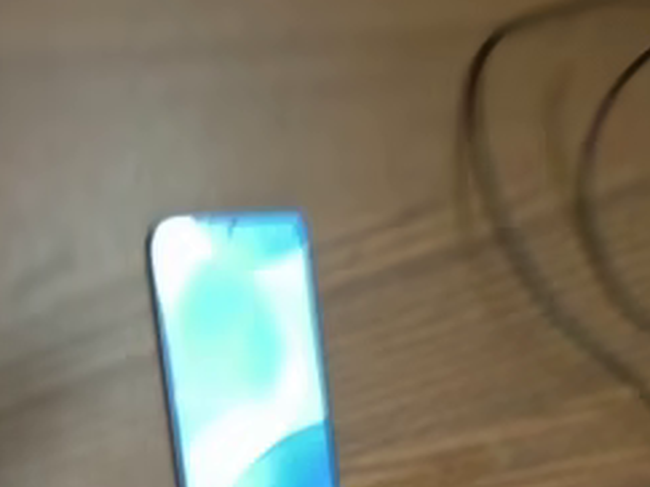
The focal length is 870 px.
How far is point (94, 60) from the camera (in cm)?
39.3
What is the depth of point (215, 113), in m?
0.41
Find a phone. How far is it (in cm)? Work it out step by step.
Position in the image: (228, 258)
Endpoints: (166, 395), (322, 375)
Size in pixels = √((322 - 166)² + (395 - 375)²) = 157 px
Physical size ≈ 7.6 cm
Distance = focal length · physical size / size in pixels = 870 · 7.6 / 157 = 42.1 cm
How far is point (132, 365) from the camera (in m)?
0.39
